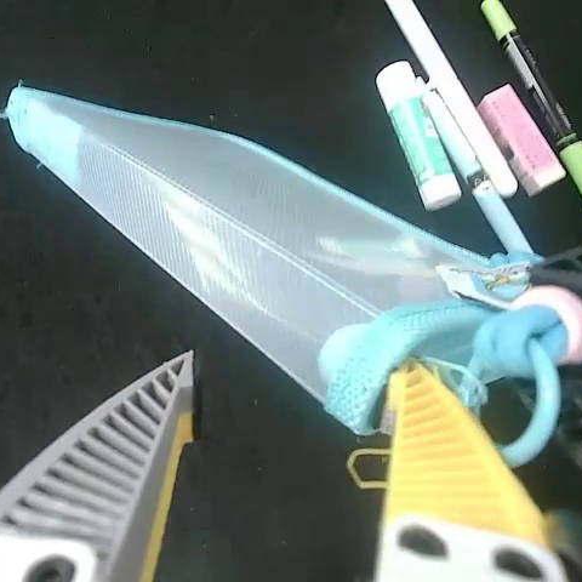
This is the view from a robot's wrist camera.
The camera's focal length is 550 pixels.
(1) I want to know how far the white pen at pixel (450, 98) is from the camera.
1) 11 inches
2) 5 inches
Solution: 1)
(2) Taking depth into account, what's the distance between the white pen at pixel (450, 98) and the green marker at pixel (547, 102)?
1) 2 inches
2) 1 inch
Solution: 1)
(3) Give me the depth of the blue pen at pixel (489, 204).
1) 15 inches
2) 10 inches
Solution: 2)
